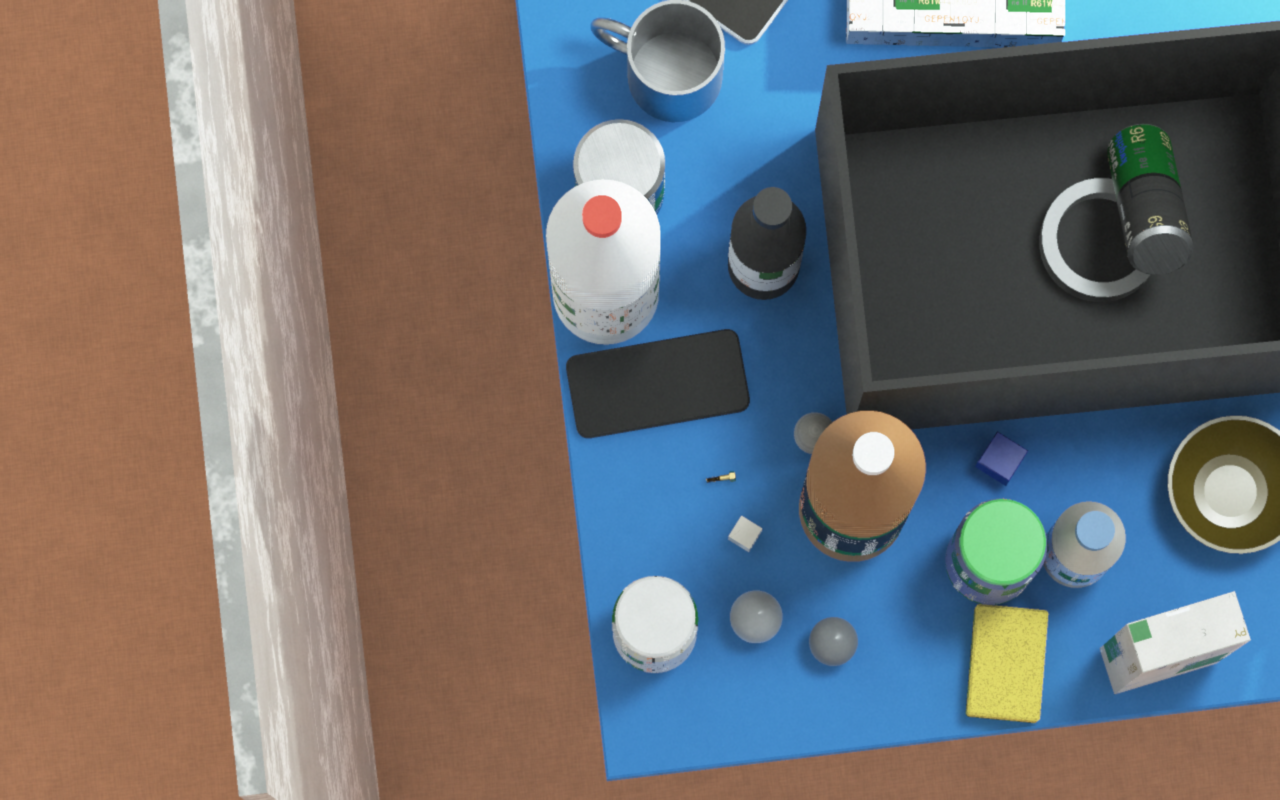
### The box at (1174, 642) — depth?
3.07 metres.

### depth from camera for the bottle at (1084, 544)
Its depth is about 3.12 metres.

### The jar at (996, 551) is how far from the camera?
About 3.14 metres from the camera.

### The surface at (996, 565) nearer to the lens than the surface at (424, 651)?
yes

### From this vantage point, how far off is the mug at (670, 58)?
Somewhere near 3.33 metres.

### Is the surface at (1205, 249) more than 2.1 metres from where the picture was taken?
yes

